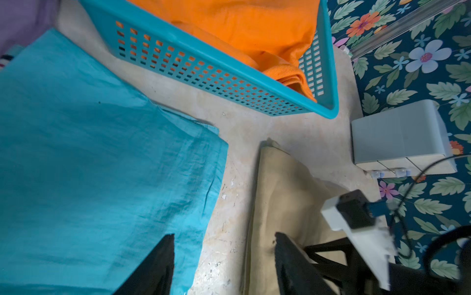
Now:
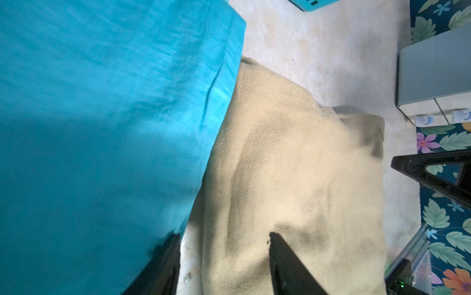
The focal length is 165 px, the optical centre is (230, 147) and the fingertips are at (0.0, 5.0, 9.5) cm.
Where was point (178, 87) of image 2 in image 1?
[191, 194]
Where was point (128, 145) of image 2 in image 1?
[167, 229]
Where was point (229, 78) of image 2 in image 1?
[218, 183]
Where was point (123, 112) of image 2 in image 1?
[164, 209]
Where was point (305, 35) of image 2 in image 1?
[271, 129]
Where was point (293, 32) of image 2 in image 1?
[263, 130]
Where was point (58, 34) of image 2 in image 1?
[137, 174]
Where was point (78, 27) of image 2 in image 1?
[145, 169]
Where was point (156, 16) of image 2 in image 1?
[181, 156]
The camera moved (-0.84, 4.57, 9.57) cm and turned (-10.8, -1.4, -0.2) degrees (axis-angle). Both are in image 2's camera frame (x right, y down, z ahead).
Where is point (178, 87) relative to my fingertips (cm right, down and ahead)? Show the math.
Same point in image 1: (191, 194)
Lens distortion: small, but non-square pixels can throw off triangulation
Estimated depth ≈ 9.8 cm
Right of the camera ≈ -3.1 cm
Down from the camera ≈ -3.3 cm
From the fingertips = (right, down, depth) - fingertips = (-3.1, -3.3, 9.8) - (0.0, 5.0, 9.5) = (-3.1, -8.3, 0.3) cm
Is that point where the fingertips would close? no
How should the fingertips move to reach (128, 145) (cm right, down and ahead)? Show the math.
Same point in image 1: (167, 229)
Lens distortion: small, but non-square pixels can throw off triangulation
Estimated depth ≈ 8.7 cm
Right of the camera = (x - centre x) · depth / focal length = (128 - 230) · 8.7 / 165 = -5.4 cm
Down from the camera = (y - centre y) · depth / focal length = (145 - 147) · 8.7 / 165 = -0.1 cm
From the fingertips = (right, down, depth) - fingertips = (-5.4, -0.1, 8.7) - (0.0, 5.0, 9.5) = (-5.4, -5.1, -0.8) cm
Is that point where the fingertips would close? no
